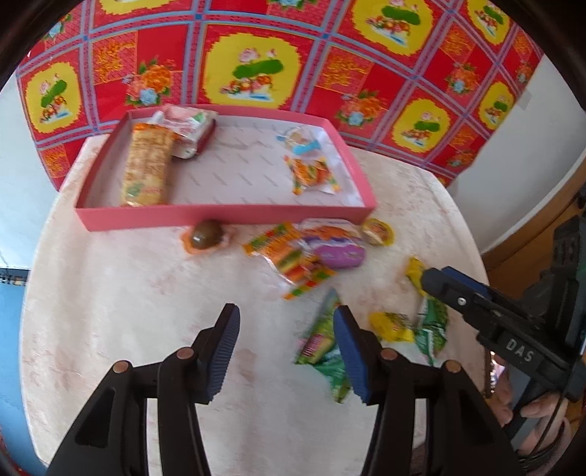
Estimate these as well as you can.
camera proximity the green packet seen at 324,353 vs the pink tray seen at 227,215: green packet
point 385,143 distance from viewpoint (inches): 14
measured depth of point 284,365 (inches): 5
depth of point 230,429 (inches): 4
point 269,193 vs point 415,227 closest: point 269,193
point 315,294 camera range (inches): 7
